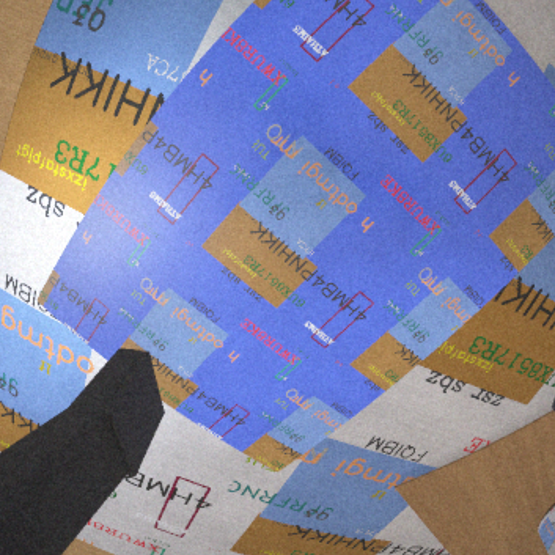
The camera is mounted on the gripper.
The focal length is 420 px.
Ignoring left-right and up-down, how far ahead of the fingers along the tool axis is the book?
3.4 inches
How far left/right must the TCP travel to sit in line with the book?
0.4 inches left
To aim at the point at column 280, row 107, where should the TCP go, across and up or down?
1.1 inches left; 2.5 inches up
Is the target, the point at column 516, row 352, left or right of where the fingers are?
right
